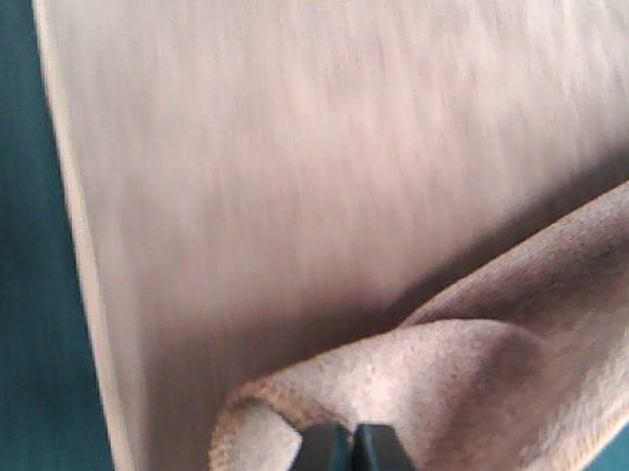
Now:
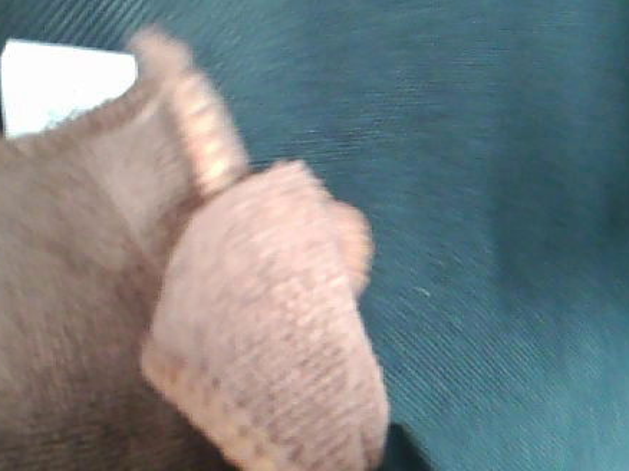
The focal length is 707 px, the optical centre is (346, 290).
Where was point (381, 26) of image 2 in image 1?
out of view
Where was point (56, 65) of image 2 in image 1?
out of view
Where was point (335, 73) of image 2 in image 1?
out of view
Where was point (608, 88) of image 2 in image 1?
out of view
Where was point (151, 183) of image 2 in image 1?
out of view
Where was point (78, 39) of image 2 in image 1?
out of view
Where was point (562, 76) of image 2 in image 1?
out of view
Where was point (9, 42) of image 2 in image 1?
out of view
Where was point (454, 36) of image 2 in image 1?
out of view
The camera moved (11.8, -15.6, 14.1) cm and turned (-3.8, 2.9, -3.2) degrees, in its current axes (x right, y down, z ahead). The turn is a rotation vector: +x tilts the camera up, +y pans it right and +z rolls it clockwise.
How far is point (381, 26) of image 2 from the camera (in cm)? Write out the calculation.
Match in image 1: out of view, so can't triangulate
Depth by eye: about 20.0 cm
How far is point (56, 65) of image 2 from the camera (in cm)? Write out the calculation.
Match in image 1: out of view, so can't triangulate
Depth by eye: about 14.7 cm
